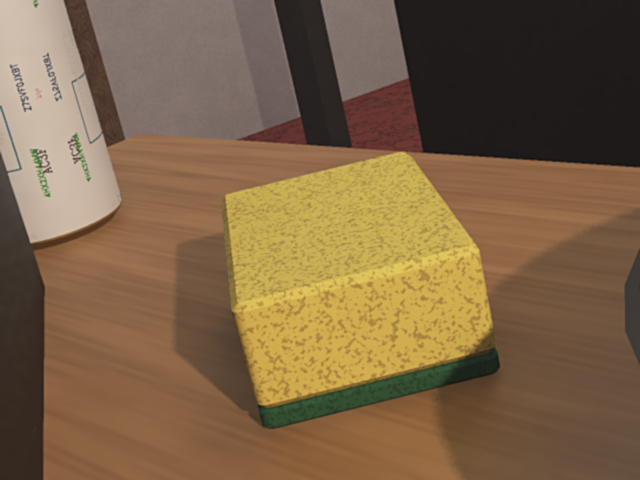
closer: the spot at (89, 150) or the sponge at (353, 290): the sponge at (353, 290)
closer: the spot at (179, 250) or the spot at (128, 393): the spot at (128, 393)
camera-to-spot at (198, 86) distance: 4.069 m
